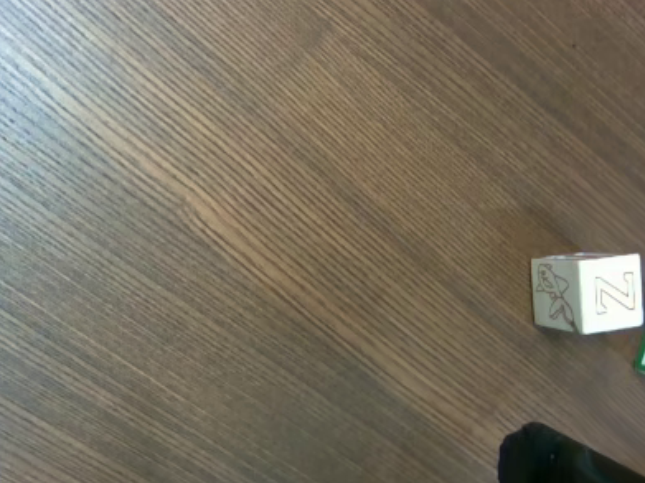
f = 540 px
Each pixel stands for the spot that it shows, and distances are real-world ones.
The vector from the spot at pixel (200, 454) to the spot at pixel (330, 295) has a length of 0.083 m.
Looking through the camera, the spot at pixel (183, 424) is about 0.204 m away.
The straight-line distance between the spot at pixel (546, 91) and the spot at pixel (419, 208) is 0.083 m.
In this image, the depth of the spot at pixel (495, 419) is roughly 0.247 m.
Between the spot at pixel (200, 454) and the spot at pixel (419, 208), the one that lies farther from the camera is the spot at pixel (419, 208).
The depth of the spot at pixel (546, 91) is 0.259 m.
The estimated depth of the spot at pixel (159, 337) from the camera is 0.202 m.
